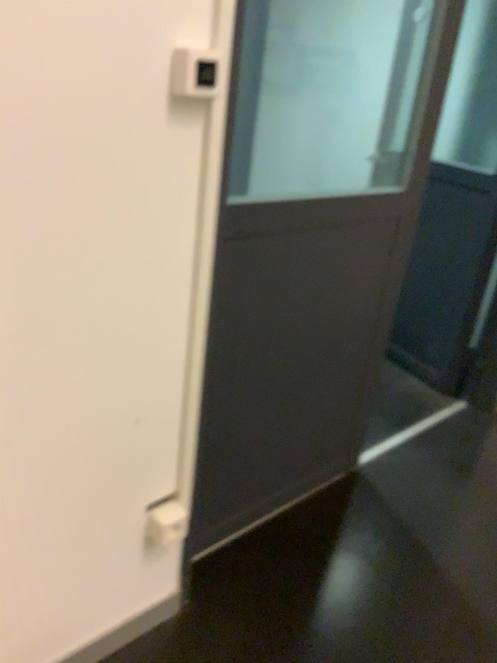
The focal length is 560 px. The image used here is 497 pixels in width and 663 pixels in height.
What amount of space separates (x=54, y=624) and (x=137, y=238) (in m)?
0.85

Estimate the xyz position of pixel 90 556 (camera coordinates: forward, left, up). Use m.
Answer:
(1.21, 0.34, -0.50)

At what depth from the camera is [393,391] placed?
9.00 ft

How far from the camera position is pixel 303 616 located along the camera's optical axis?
151 cm

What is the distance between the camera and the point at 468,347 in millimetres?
2730

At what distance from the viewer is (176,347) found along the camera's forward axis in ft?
3.75

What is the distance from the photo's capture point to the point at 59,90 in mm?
804

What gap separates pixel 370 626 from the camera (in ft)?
4.98

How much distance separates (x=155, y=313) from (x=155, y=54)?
45 cm

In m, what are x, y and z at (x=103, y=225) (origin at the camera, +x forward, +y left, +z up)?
(0.93, 0.24, 0.16)

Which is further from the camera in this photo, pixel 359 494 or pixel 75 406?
pixel 359 494

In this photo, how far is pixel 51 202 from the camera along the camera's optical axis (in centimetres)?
86

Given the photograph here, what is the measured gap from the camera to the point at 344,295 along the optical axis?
1.69m

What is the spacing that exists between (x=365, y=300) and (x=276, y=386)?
1.33ft

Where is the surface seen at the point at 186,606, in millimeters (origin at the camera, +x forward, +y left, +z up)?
(1488, 162, -745)

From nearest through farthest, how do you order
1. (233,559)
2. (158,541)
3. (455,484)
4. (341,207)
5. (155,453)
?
(155,453) < (158,541) < (341,207) < (233,559) < (455,484)

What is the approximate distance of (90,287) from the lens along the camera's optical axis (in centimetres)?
96

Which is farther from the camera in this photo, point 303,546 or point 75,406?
point 303,546

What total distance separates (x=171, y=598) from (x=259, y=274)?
2.86 ft

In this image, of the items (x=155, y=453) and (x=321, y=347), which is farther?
(x=321, y=347)

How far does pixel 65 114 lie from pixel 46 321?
33 centimetres

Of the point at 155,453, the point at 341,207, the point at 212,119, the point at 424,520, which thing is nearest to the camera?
the point at 212,119

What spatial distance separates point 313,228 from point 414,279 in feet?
4.64
